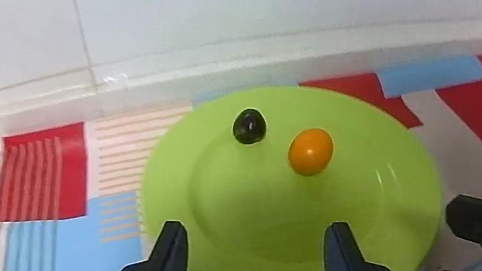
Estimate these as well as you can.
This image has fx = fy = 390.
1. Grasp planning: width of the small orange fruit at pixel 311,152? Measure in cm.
3.3 centimeters
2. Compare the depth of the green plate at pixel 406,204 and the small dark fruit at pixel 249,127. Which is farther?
the small dark fruit
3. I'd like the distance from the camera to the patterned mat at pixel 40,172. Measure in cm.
29.2 centimeters
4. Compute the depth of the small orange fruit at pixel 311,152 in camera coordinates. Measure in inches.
10.8 inches
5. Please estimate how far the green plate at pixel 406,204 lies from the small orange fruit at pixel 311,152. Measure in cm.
7.8 centimeters
